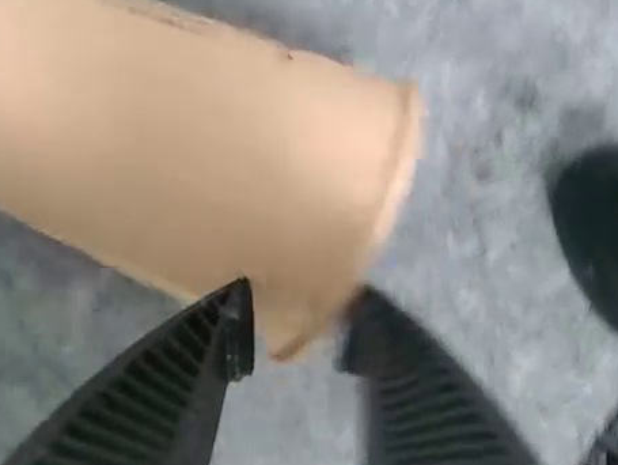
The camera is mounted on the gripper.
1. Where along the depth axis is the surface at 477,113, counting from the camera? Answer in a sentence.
That's 20.8 centimetres.
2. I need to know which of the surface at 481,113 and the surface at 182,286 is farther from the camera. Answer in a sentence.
That would be the surface at 481,113.
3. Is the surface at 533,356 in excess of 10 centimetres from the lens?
Yes
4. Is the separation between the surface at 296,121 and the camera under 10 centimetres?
No
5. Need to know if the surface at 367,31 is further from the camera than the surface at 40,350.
Yes
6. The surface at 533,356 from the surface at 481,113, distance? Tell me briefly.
Just about 8.4 centimetres.
